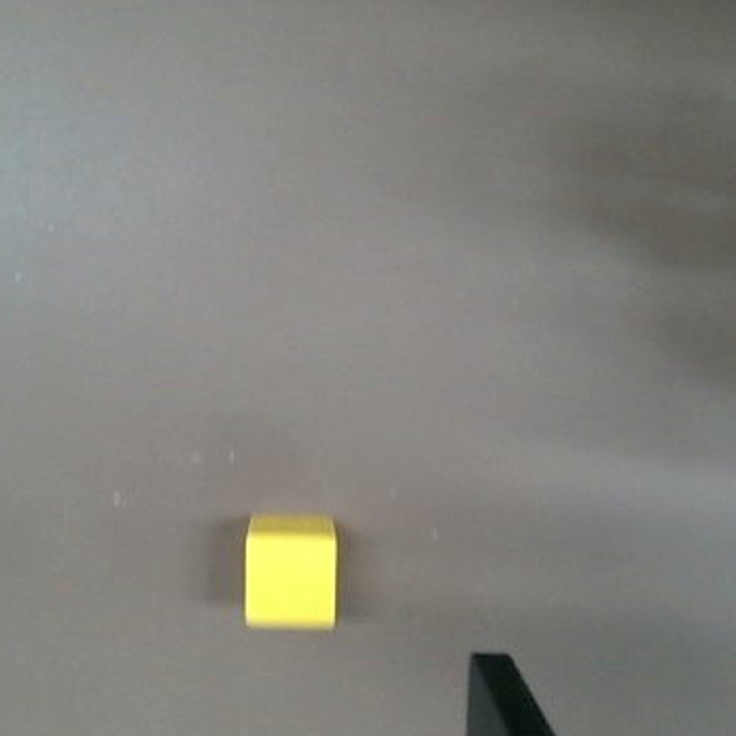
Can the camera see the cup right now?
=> no
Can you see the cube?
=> yes
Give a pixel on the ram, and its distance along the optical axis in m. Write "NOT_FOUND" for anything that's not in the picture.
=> NOT_FOUND
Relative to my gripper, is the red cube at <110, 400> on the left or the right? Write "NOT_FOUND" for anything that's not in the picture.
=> NOT_FOUND
